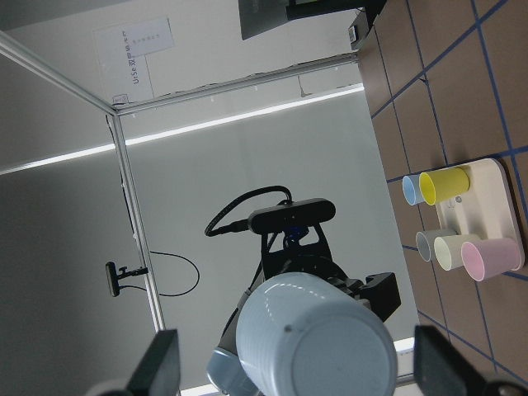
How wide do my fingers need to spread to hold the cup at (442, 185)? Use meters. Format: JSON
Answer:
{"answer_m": 0.065}
